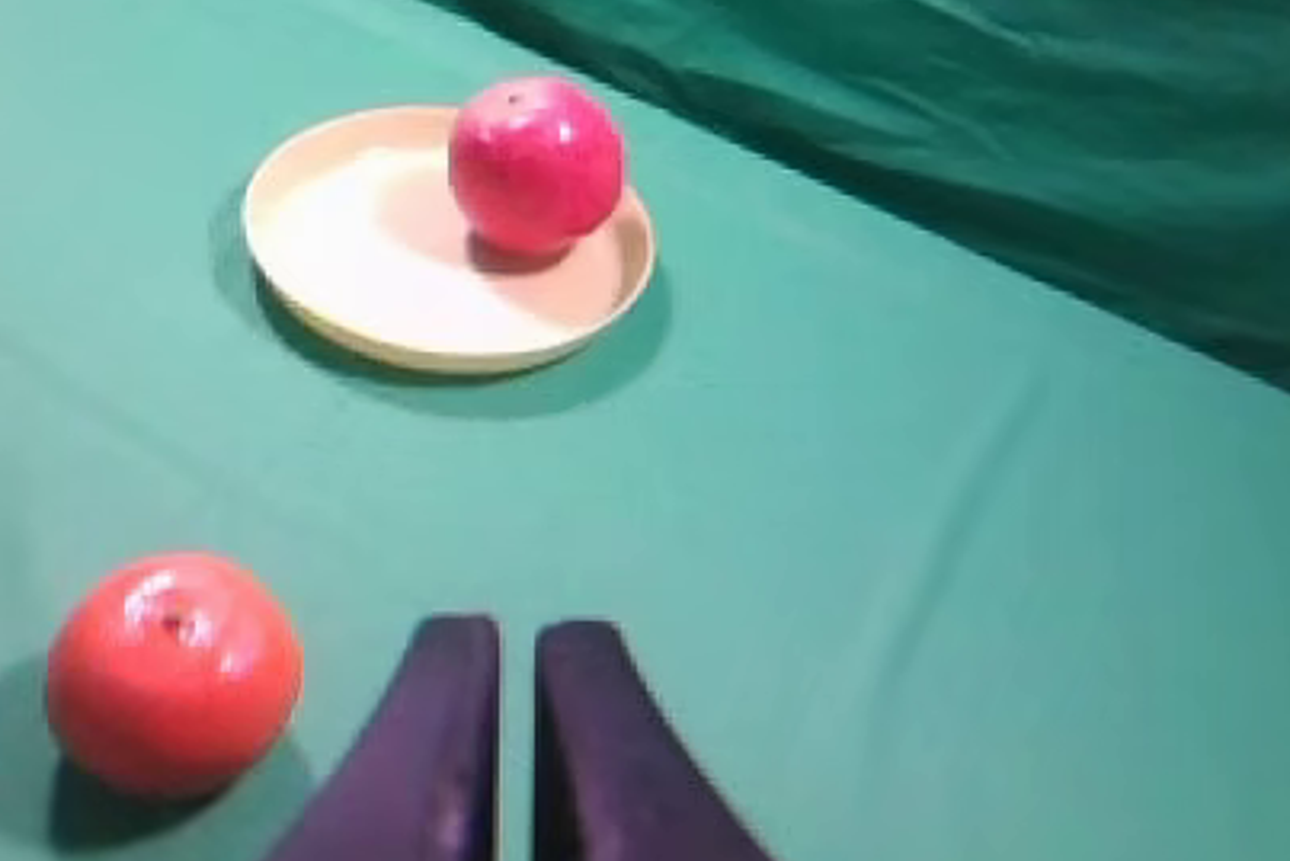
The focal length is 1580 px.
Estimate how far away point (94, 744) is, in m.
0.470
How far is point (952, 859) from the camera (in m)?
0.513
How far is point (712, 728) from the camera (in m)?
0.541
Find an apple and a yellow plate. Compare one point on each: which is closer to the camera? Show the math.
Apple: at (177, 657), depth ≈ 47.1 cm
Yellow plate: at (356, 225), depth ≈ 73.5 cm
Depths: 47.1 < 73.5
Answer: apple
